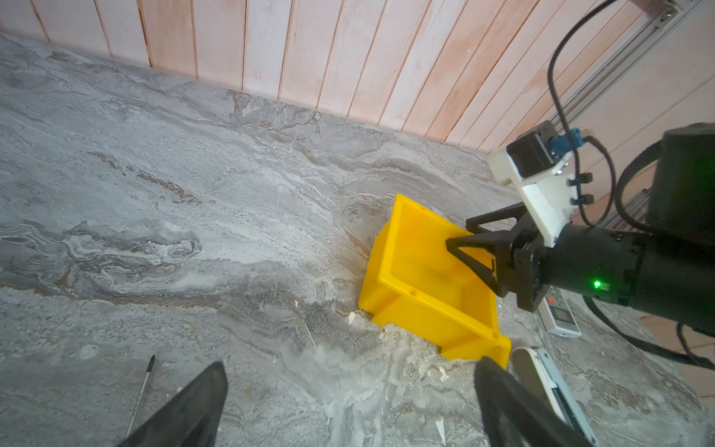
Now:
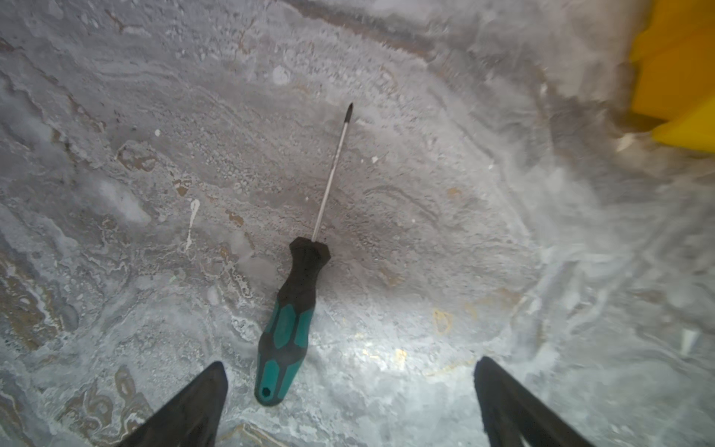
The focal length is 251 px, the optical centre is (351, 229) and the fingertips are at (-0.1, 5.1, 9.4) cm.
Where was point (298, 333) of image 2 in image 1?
out of view
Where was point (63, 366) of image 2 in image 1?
out of view
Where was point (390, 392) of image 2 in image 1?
out of view
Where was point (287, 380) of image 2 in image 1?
out of view
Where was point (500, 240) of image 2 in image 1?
[294, 413]
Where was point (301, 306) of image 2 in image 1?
out of view
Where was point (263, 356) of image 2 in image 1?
out of view
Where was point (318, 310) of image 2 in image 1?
out of view
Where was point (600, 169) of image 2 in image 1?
[344, 337]
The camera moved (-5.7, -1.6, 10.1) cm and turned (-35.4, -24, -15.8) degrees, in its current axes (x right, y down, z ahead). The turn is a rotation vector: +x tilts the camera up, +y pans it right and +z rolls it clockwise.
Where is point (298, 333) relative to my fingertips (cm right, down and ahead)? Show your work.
Same point in image 1: out of view, so can't triangulate
Depth ≈ 13.1 cm
Right of the camera ≈ -2.8 cm
Down from the camera ≈ 5.1 cm
From the fingertips = (right, down, depth) − fingertips = (-2.8, 5.1, 13.1) − (-0.1, 5.1, 9.4) = (-2.7, 0.0, 3.7) cm
Between the fingers? no
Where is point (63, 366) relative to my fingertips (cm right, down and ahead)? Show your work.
Same point in image 1: out of view, so can't triangulate
Depth ≈ 14.6 cm
Right of the camera ≈ -16.8 cm
Down from the camera ≈ 7.5 cm
From the fingertips = (right, down, depth) − fingertips = (-16.8, 7.5, 14.6) − (-0.1, 5.1, 9.4) = (-16.7, 2.4, 5.2) cm
Between the fingers? no
